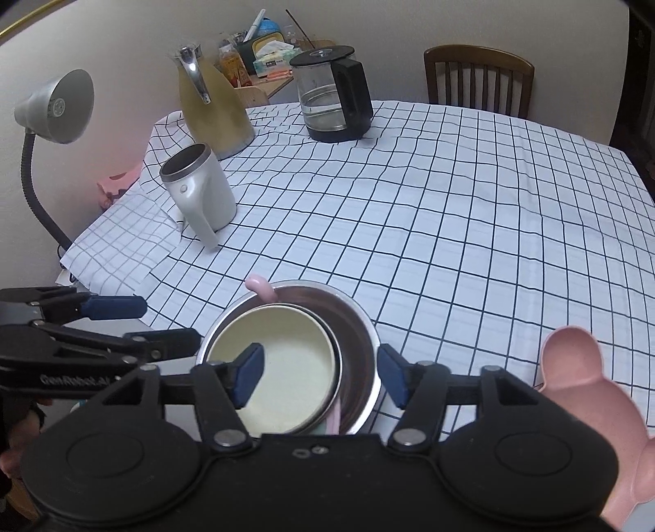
From the steel bowl at x=360, y=327, how far is the pink handle at x=262, y=287? Report lengths in inches. Use a full sentence.
Answer:
The distance from the steel bowl at x=360, y=327 to the pink handle at x=262, y=287 is 4.0 inches.
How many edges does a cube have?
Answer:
A cube has twelve edges.
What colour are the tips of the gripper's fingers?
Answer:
Dark blue
In terms of depth, which comes first from the camera: the pink handle at x=262, y=287 or the gold jug at x=213, y=107? Use a full sentence.
Answer:
Weighing the pink handle at x=262, y=287 against the gold jug at x=213, y=107 for camera distance, the nearer is the pink handle.
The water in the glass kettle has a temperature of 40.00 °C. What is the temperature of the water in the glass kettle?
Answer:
40.00 °C
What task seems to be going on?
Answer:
Dishes on a table seem to be being handled or stacked with grippers.
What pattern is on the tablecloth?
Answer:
A dark grid on white
